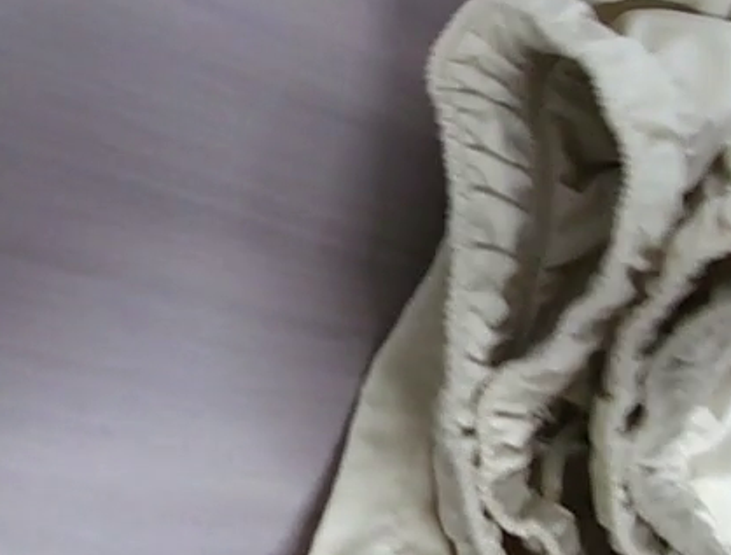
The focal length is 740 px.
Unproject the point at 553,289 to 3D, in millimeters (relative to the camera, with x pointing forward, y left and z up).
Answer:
(159, -42, -3)

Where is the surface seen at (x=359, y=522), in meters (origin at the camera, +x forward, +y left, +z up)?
(0.172, 0.001, -0.059)

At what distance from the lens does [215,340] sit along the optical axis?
0.151m

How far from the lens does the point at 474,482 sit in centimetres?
15.4

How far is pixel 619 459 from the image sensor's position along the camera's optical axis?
0.148 m

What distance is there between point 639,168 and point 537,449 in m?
0.070

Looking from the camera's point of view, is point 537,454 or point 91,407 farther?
point 537,454

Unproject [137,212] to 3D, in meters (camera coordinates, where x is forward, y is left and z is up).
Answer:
(0.139, 0.044, 0.013)

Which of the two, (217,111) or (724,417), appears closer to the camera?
(217,111)

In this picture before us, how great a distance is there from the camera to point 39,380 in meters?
0.129

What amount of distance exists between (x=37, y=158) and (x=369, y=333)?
0.086 metres

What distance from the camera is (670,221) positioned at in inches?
5.37

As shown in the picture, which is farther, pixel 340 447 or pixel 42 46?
pixel 340 447

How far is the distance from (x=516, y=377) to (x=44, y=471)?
0.095m

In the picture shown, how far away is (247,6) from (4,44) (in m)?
0.054

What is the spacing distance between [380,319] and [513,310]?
3.7 centimetres

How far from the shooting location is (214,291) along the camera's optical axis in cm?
15.0

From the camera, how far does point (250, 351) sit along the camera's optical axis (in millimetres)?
156

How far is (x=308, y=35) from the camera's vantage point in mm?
160

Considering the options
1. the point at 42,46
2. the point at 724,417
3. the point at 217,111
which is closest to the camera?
the point at 42,46

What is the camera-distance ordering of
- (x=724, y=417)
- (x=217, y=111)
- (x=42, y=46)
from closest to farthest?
(x=42, y=46) < (x=217, y=111) < (x=724, y=417)

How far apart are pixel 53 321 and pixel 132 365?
0.019m

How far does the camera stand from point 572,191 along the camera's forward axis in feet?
0.530
